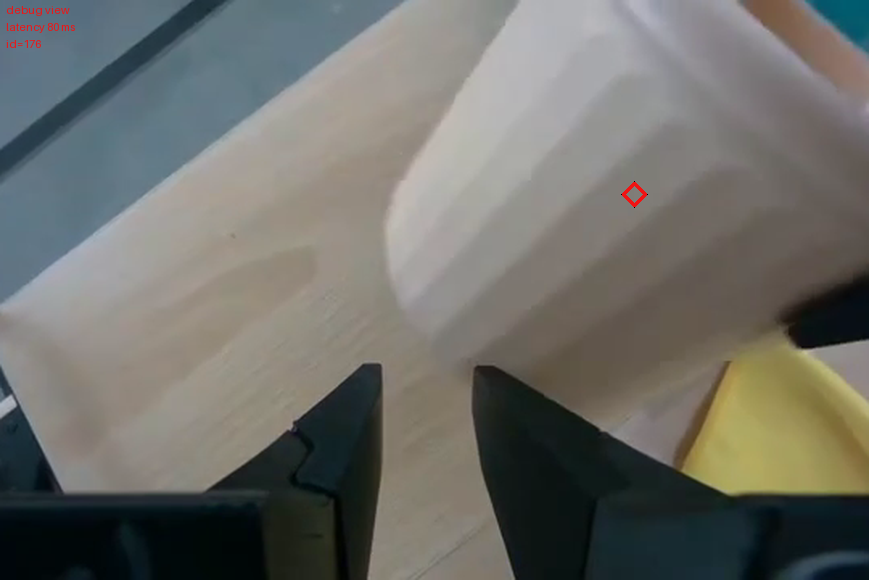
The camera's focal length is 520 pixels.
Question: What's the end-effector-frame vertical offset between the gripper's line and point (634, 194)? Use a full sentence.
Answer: The up/down offset of point (634, 194) from the tool axis, in the gripper's frame, is 4.3 centimeters up.

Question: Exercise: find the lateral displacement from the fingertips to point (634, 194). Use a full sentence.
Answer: The side-to-side move that centers the gripper on point (634, 194) is 2.7 centimeters to the right.

